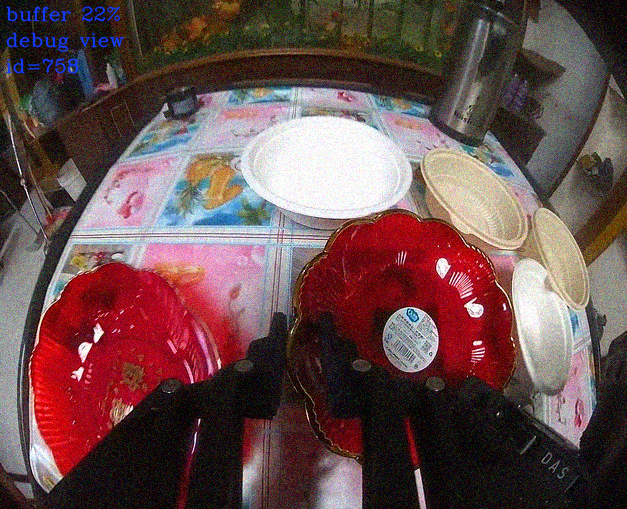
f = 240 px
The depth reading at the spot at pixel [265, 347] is 0.090m.
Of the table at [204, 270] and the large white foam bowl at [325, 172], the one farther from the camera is the large white foam bowl.
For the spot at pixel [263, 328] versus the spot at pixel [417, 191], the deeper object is the spot at pixel [417, 191].
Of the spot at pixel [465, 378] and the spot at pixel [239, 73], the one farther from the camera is the spot at pixel [239, 73].
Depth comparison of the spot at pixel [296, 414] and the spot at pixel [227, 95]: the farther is the spot at pixel [227, 95].
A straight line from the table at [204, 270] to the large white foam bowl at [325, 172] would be 0.163m long.
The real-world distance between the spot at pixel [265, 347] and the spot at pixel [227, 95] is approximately 0.497m.
